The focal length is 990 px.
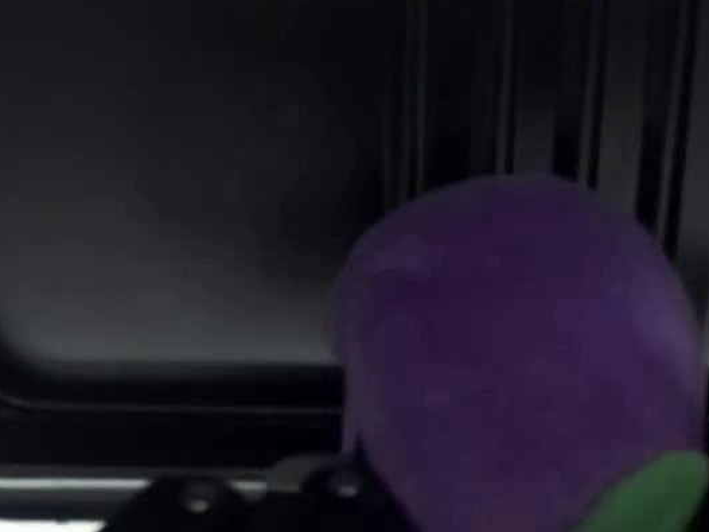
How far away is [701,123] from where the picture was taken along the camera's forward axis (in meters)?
0.213

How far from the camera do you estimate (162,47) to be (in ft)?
0.688

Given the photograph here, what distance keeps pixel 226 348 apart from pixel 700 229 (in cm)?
10.7

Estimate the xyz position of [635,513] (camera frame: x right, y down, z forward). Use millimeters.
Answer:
(35, 31, 124)

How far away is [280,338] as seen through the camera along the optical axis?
8.83 inches

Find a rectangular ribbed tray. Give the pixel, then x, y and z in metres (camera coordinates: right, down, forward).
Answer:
(156,163), at (-0.044, -0.022, 0.215)

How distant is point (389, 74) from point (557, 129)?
3.7cm

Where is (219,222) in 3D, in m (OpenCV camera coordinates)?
(-0.030, -0.010, 0.218)

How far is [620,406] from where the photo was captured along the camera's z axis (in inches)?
4.95

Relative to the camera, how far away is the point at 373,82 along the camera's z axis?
21.2 centimetres

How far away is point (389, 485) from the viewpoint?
129 mm

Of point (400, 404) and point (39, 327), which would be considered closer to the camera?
point (400, 404)

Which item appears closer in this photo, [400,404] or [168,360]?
[400,404]

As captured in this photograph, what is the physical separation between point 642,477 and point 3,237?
0.152 metres

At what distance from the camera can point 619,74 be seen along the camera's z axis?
0.211 metres

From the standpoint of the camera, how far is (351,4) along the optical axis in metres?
0.208
